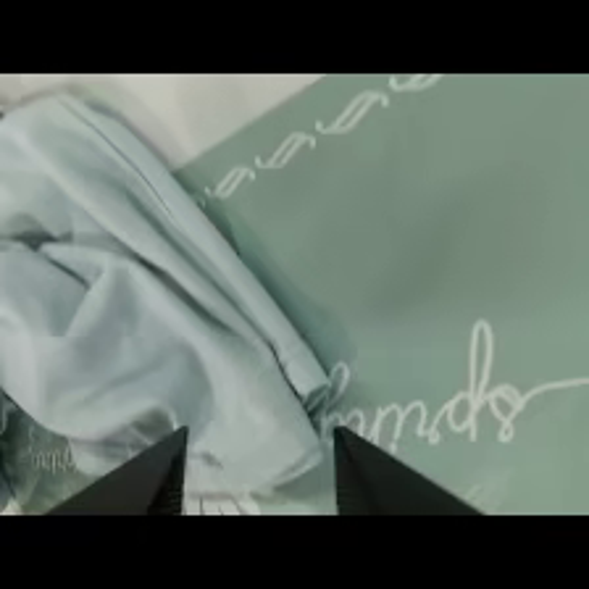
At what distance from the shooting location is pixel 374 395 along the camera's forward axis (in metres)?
0.257

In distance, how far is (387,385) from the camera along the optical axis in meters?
0.251

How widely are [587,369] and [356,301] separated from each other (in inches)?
3.52

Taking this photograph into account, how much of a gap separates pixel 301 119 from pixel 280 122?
0.011 meters

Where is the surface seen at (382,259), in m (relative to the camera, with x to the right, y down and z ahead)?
(0.050, -0.027, 0.239)

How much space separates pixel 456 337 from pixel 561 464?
0.183 ft

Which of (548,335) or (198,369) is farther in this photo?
(198,369)

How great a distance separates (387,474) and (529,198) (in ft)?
0.348

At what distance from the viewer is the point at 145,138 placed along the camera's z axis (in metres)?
0.315

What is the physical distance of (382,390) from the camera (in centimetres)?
25.3

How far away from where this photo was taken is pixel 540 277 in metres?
0.201

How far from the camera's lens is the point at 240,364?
0.959 ft

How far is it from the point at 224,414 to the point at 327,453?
57 millimetres

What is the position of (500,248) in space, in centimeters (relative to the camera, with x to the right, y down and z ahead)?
(8.4, -2.7, 20.7)

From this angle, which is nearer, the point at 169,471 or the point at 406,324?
the point at 169,471

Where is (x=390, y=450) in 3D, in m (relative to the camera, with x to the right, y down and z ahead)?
(0.058, 0.053, 0.257)

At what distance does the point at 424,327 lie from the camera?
23.3cm

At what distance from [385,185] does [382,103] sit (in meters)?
0.029

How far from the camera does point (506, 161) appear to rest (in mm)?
199

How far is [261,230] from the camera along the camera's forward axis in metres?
0.277
